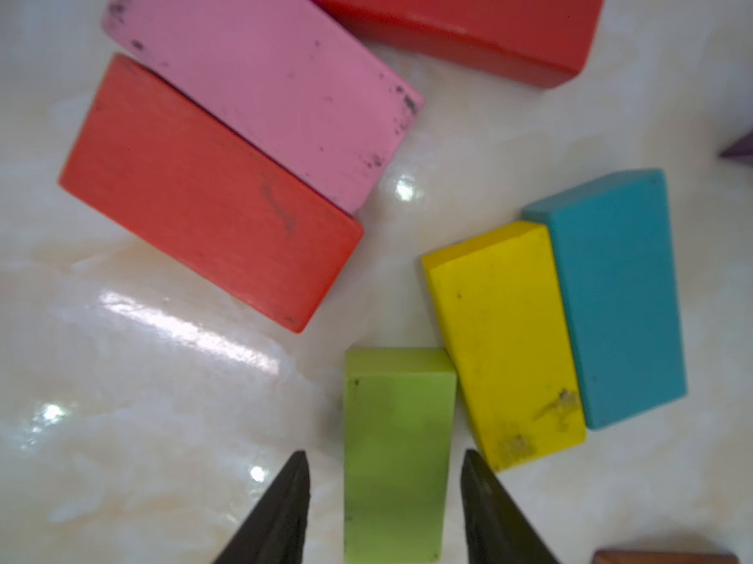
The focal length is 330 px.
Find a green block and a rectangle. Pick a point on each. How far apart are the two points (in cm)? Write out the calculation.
Green block: at (400, 382), depth ≈ 8.1 cm
Rectangle: at (492, 277), depth ≈ 8.1 cm
Gap in the image plane ≈ 3.3 cm
Depth gap = 8.1 - 8.1 = 0.0 cm
Distance = √(gap in the image plane² + depth gap²) = √(3.3² + 0.0²) = 3.3 cm
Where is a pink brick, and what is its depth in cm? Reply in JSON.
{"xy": [264, 60], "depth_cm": 6.6}
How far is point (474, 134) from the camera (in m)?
0.09
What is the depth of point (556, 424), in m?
0.09
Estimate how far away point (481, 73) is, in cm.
8.4
